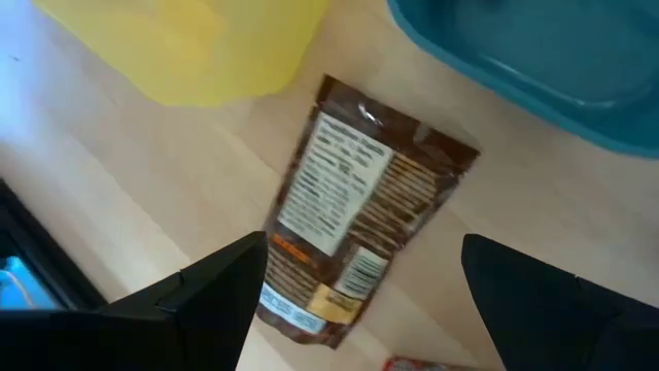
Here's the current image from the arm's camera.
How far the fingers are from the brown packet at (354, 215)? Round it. 6 centimeters
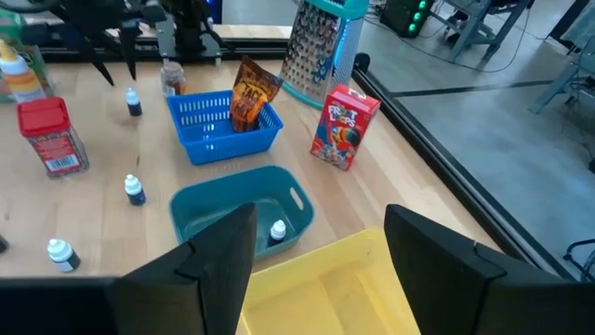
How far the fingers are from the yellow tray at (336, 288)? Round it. 29 centimeters
